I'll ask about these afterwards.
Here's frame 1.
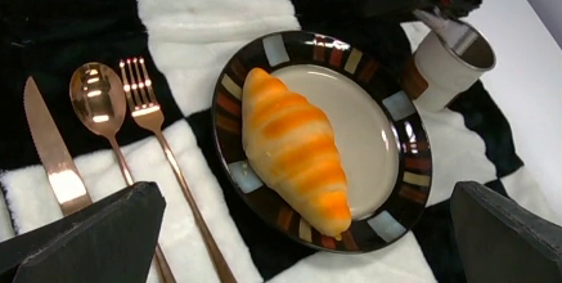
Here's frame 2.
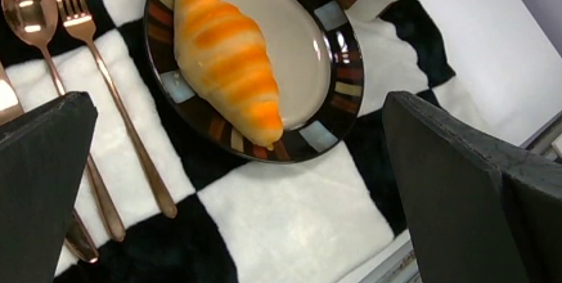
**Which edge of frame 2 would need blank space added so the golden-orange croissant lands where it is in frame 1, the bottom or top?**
Top.

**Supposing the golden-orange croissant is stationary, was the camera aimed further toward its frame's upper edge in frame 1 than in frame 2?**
Yes.

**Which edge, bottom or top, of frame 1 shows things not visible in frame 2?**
Top.

